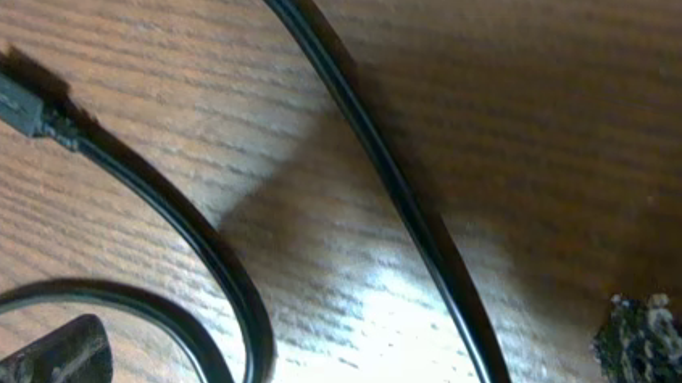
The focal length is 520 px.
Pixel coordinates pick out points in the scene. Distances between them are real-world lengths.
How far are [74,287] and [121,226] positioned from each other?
0.077 feet

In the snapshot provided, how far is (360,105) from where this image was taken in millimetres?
101

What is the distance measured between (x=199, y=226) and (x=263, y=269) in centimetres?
1.8

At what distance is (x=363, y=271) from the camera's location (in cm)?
10.9

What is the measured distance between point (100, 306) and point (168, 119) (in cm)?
5.2

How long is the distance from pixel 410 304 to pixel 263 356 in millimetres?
37

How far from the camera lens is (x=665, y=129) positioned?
0.087 meters

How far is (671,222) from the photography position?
0.090 m

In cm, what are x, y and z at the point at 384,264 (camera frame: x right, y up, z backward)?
(0.9, -1.5, -10.7)

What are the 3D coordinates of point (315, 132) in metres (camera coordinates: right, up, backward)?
(-0.005, 0.012, -0.106)

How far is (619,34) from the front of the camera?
3.40 inches

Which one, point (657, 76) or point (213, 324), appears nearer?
point (657, 76)

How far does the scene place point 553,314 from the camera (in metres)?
0.099

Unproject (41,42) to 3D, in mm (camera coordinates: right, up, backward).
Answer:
(-71, 35, -122)

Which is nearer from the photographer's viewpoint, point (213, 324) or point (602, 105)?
point (602, 105)

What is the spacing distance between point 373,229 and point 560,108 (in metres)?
0.042

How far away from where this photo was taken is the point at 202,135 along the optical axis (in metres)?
0.114

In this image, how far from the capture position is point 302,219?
0.110 metres

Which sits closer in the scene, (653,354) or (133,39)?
(653,354)

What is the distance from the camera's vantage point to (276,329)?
0.117 meters

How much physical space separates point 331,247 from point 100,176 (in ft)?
0.193
